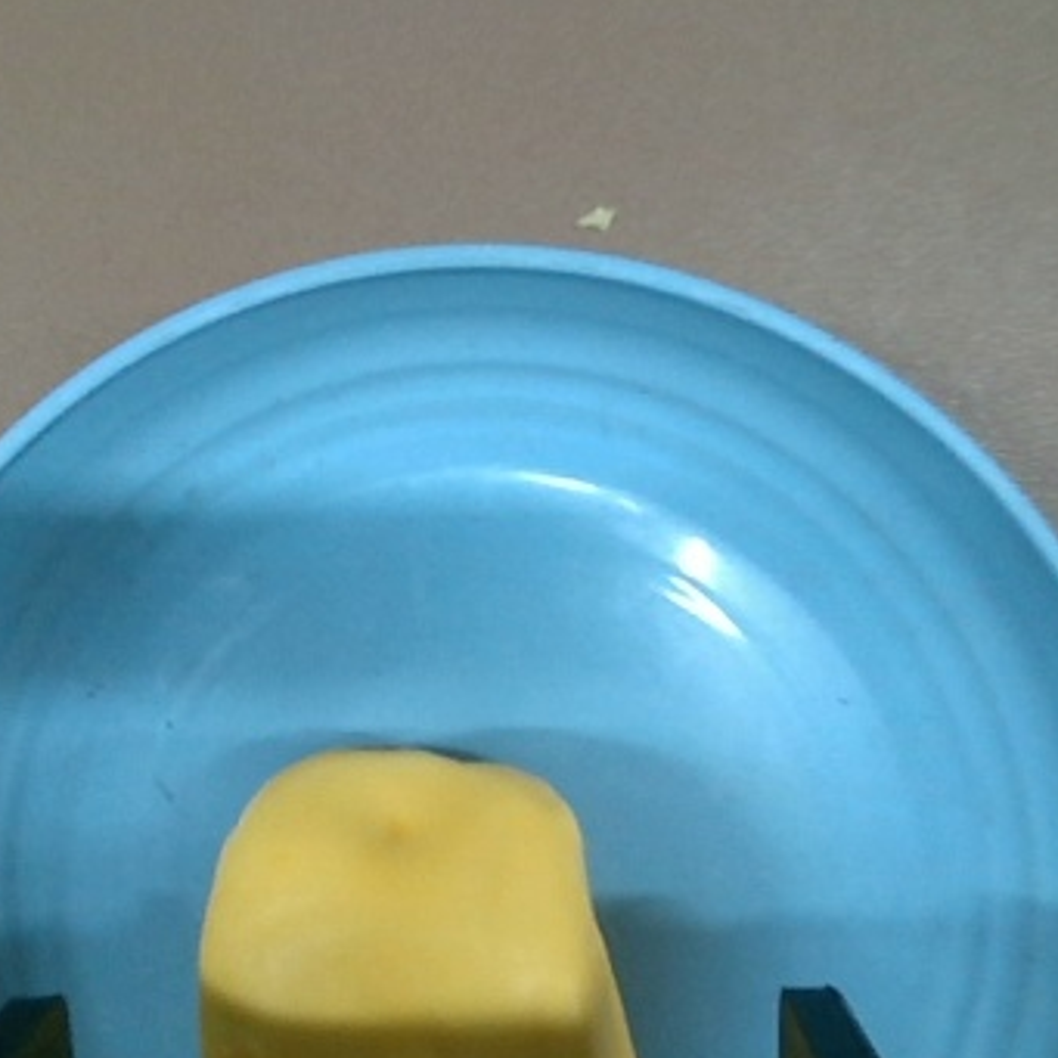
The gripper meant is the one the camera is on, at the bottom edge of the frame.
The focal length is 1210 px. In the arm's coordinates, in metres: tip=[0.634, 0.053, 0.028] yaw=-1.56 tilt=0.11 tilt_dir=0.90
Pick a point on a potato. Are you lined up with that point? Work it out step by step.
Potato: pixel (426, 1044)
Where the gripper would land: (427, 1019)
Offset right in the image: about 0.002 m
Offset up in the image: about 0.005 m (measured in the arm's xy plane; from this camera angle, the point appears below the landing spot)
Image right, in the arm's axes = (cos(yaw), sin(yaw)) = (cos(-1.56), sin(-1.56)) = (0.011, -1.000)
Image up, in the arm's axes = (-sin(yaw), cos(yaw)) = (1.000, 0.011)
Move = offset right * image right + offset up * image up = 0.002 * (0.011, -1.000) + 0.005 * (1.000, 0.011) = (0.005, -0.002) m
Target = tip + move = (0.634, 0.053) + (0.005, -0.002) = (0.639, 0.051) m
Length of the move = sqrt(0.005^2 + (-0.002)^2) = 0.005 m
Lined up (within 0.02 m)? 0.005 < 0.02, so yes
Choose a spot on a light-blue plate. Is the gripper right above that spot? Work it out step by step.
Light-blue plate: pixel (811, 581)
Where the gripper would land: (427, 1019)
Offset right in the image: about 0.056 m
Offset up in the image: about 0.058 m
Image right, in the arm's axes = (cos(yaw), sin(yaw)) = (cos(-1.56), sin(-1.56)) = (0.011, -1.000)
Image up, in the arm's axes = (-sin(yaw), cos(yaw)) = (1.000, 0.011)
Move = offset right * image right + offset up * image up = 0.056 * (0.011, -1.000) + 0.058 * (1.000, 0.011) = (0.059, -0.055) m
Target = tip + move = (0.634, 0.053) + (0.059, -0.055) = (0.693, -0.002) m
Length of the move = sqrt(0.059^2 + (-0.055)^2) = 0.081 m
Lined up (within 0.02 m)? 0.081 >= 0.02, so no
